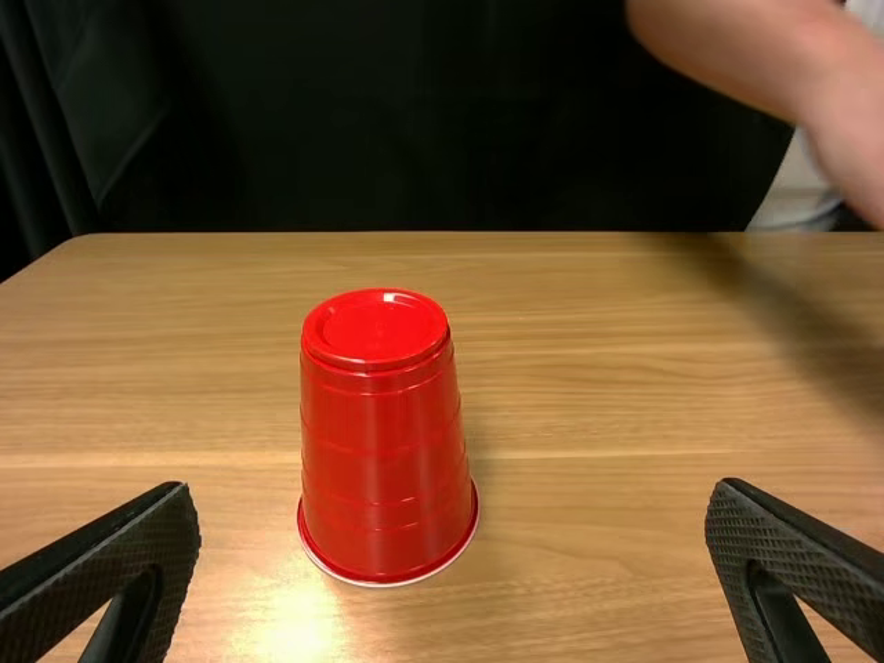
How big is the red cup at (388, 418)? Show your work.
Real size ≈ 13.5 cm
Endpoints: (388, 289), (388, 584)
Size in the image = 584 - 289 = 295 px
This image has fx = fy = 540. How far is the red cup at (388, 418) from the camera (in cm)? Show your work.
Depth = focal length · real size / size in the image = 540 · 13.5 / 295 = 24.7 cm
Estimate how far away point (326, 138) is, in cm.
60.3
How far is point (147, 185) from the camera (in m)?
0.633
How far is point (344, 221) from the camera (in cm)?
65.0
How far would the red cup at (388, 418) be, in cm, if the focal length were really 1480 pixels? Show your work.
Depth = focal length · real size / size in the image = 1480 · 13.5 / 295 = 67.7 cm
